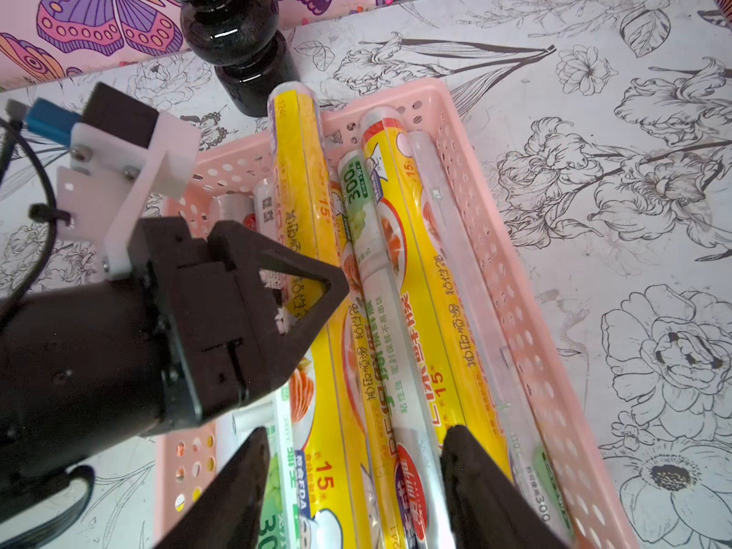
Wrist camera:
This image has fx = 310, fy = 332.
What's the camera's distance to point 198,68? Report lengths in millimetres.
435 millimetres
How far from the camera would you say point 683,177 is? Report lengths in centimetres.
28.0 centimetres
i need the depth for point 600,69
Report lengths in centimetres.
32.7 centimetres
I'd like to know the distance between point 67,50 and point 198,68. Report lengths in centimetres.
24.9 centimetres
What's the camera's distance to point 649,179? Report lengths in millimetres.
285 millimetres
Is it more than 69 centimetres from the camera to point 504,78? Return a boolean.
false
